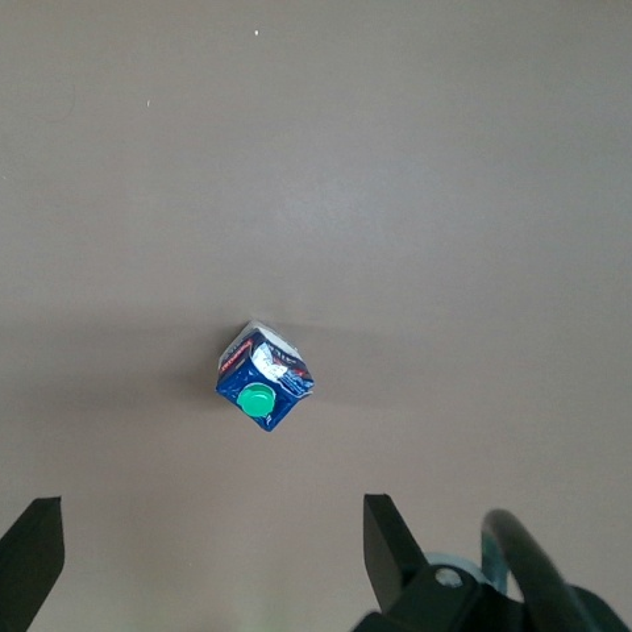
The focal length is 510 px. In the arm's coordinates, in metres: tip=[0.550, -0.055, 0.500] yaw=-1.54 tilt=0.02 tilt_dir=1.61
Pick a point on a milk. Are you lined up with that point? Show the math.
Milk: at (266, 378)
Going straight down, the gripper lands at: (243, 318)
Gap right in the image ≈ 0.024 m
Gap up in the image ≈ -0.031 m
Image right, in the arm's axes = (cos(yaw), sin(yaw)) = (cos(-1.54), sin(-1.54)) = (0.031, -1.000)
Image up, in the arm's axes = (-sin(yaw), cos(yaw)) = (1.000, 0.031)
Move = gap right × image right + gap up × image up = 0.024 × (0.031, -1.000) + (-0.031) × (1.000, 0.031) = (-0.030, -0.025) m
Goal = tip + move = (0.550, -0.055) + (-0.030, -0.025) = (0.520, -0.080) m
Length of the move = √((-0.030)² + (-0.025)²) = 0.039 m
Lined up (within 0.02 m)? 0.039 ≥ 0.02, so no
